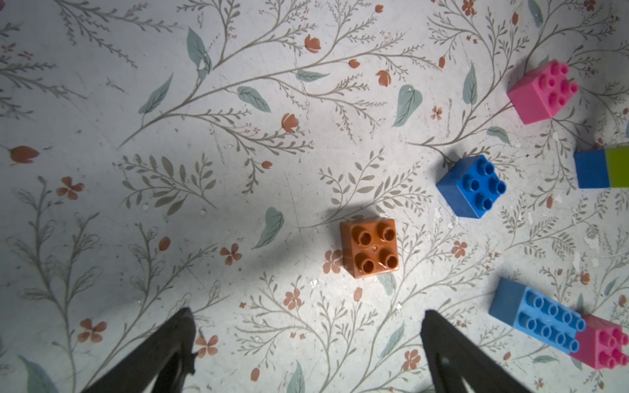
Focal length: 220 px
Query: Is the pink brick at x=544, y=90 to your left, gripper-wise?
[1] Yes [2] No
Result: 2
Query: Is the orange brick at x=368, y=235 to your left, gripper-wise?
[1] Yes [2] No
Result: 2
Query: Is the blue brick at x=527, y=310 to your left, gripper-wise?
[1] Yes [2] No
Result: 2
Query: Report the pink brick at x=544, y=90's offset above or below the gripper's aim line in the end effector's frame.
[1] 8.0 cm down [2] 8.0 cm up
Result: 2
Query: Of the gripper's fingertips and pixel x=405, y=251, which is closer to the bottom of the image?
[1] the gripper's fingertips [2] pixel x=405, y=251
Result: 1
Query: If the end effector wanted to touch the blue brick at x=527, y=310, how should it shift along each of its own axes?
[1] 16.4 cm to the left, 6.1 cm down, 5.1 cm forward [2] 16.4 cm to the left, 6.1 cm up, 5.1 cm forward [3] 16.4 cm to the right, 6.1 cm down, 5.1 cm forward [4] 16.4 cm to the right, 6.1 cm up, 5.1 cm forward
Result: 3
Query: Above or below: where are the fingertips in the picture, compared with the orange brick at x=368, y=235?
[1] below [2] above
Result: 1
